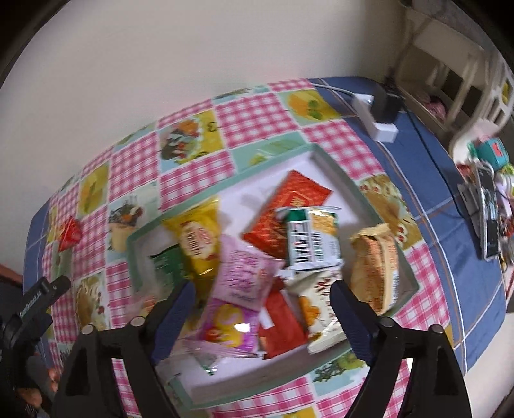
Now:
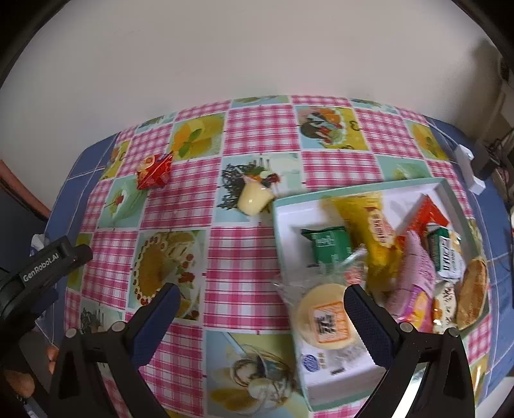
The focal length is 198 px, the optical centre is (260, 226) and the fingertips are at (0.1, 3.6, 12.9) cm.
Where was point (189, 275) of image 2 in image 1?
[101, 308]
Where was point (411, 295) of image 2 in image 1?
[210, 310]
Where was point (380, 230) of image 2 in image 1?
[195, 243]
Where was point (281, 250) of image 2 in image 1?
[135, 278]
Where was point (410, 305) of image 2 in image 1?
[208, 321]
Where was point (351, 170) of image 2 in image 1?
[202, 178]
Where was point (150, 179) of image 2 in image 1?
[65, 241]
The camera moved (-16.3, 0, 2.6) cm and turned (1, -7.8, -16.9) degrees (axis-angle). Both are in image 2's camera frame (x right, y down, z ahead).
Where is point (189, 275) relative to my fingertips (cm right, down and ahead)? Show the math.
Match in image 1: (101, 308)
Lens distortion: too large to triangulate
Depth by eye ~ 22.7 cm
Right of the camera ~ -8.8 cm
Down from the camera ~ 6.0 cm
Offset = (right, down, depth) - fingertips = (-8.8, 6.0, 22.7) - (0.1, 3.6, 12.9) = (-8.9, 2.4, 9.8) cm
Is that point where the fingertips would close? no
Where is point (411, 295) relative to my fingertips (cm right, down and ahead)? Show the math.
Match in image 1: (210, 310)
Lens distortion: too large to triangulate
Depth by eye ~ 12.1 cm
Right of the camera ~ 12.6 cm
Down from the camera ~ 5.7 cm
Offset = (right, down, depth) - fingertips = (12.6, 5.7, 12.1) - (0.1, 3.6, 12.9) = (12.5, 2.1, -0.8) cm
Is that point where the fingertips would close? no
